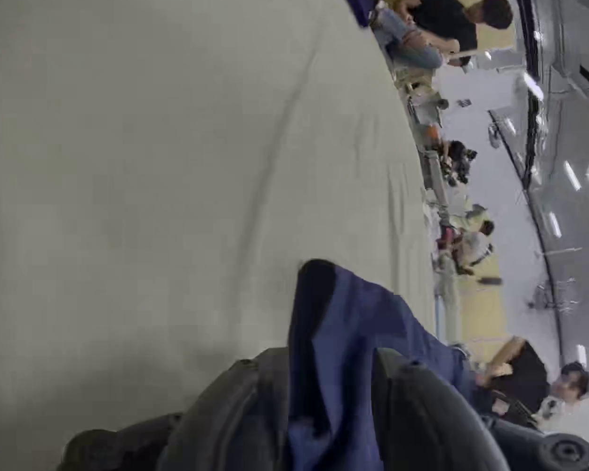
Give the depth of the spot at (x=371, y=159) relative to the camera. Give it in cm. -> 36.8 cm
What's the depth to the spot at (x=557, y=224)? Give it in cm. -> 544.3 cm
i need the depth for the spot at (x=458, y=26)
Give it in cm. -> 99.1 cm
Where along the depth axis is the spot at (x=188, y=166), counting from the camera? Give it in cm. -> 11.3 cm
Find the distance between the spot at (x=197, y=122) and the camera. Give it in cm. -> 12.0 cm
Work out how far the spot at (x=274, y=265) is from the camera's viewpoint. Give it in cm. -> 15.4 cm
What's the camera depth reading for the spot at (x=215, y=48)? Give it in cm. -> 13.2 cm
